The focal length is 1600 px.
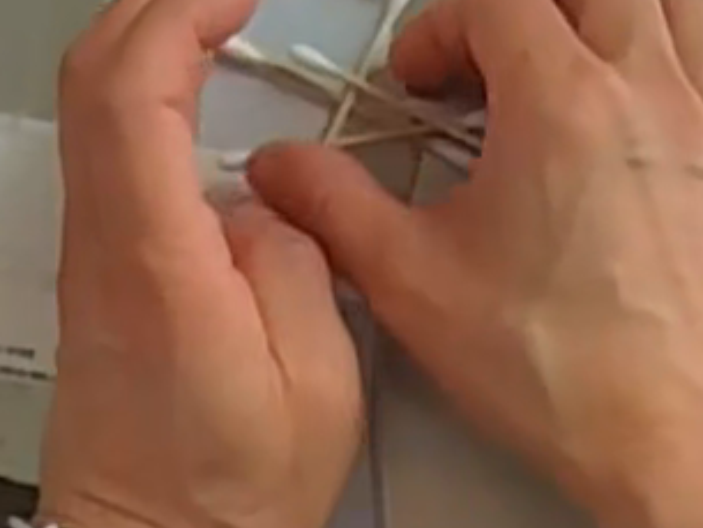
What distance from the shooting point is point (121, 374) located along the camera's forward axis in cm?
32.7

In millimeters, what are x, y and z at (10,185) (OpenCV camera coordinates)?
(-84, -19, 392)

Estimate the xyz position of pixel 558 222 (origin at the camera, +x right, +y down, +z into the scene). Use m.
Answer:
(0.042, -0.008, 0.325)

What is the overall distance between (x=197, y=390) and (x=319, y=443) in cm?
3.2

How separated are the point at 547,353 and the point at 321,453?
5.2cm

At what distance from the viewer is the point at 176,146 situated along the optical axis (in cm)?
32.0

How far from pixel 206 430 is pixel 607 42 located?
4.78 inches

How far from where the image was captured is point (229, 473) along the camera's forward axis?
33.0 centimetres

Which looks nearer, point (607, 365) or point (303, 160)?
point (607, 365)

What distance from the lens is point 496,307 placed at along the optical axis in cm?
33.3

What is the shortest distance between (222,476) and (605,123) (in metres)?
0.106

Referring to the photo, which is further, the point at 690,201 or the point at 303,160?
the point at 303,160

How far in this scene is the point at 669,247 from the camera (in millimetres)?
332

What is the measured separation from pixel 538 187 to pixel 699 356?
0.153 ft

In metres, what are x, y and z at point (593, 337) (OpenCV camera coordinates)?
(0.048, 0.014, 0.323)

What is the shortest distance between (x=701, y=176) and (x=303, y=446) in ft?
0.332

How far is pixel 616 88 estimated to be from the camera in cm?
33.3

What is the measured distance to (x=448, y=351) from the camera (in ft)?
1.121

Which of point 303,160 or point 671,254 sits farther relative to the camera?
point 303,160

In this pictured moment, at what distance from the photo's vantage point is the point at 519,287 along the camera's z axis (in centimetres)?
32.8

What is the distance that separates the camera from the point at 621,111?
1.086 feet
